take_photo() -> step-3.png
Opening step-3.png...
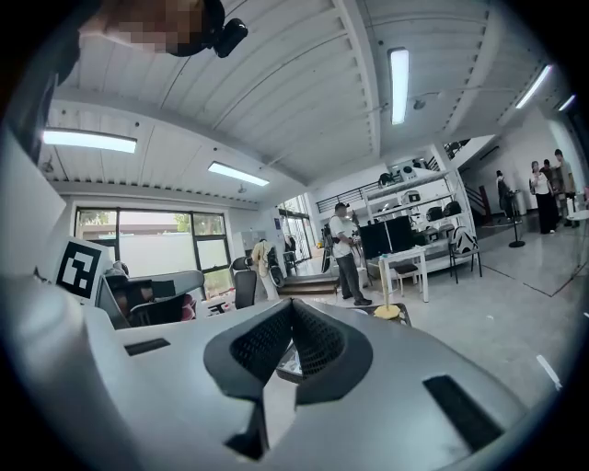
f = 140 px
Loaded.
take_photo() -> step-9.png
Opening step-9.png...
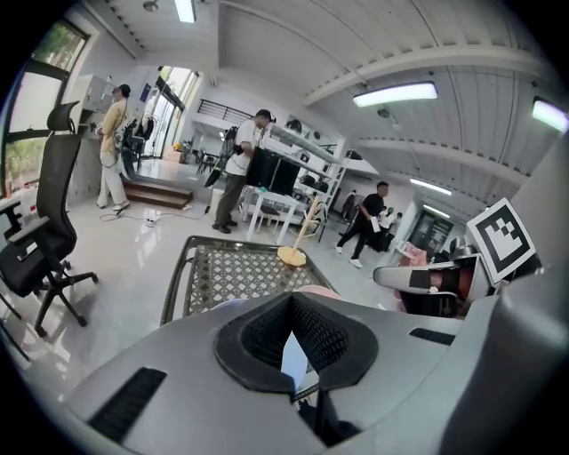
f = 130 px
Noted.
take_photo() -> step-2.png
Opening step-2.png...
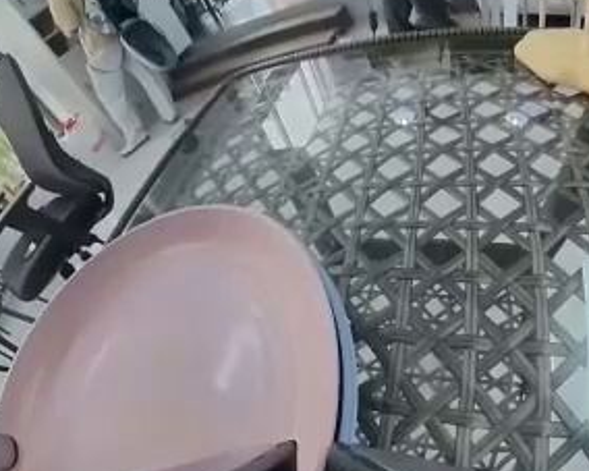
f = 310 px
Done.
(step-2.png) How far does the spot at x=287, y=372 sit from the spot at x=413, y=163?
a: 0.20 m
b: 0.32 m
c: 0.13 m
a: 0.20 m
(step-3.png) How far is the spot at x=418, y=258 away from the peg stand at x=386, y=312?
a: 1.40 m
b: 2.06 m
b: 2.06 m
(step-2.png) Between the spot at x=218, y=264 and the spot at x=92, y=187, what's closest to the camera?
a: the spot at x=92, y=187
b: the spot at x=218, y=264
b: the spot at x=218, y=264
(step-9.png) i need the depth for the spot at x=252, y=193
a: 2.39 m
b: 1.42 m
a: 2.39 m
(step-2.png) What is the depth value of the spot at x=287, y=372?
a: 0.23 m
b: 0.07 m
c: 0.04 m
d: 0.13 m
d: 0.13 m
